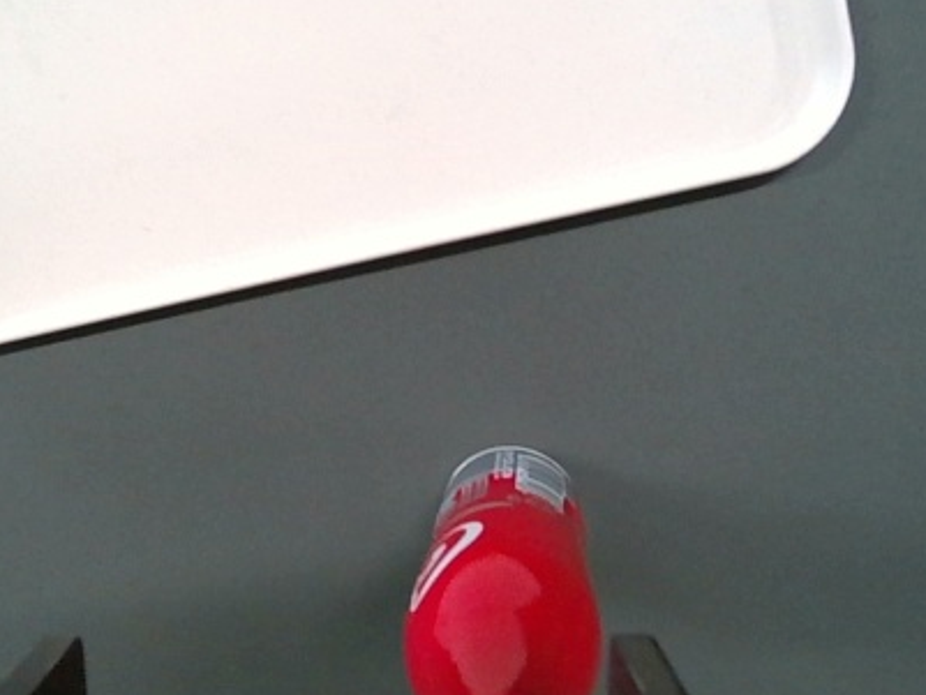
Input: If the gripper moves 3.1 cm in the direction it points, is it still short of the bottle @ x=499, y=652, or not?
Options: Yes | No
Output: Yes
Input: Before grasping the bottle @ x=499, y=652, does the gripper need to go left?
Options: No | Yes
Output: No
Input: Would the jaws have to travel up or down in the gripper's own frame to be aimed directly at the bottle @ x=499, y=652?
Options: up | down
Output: down
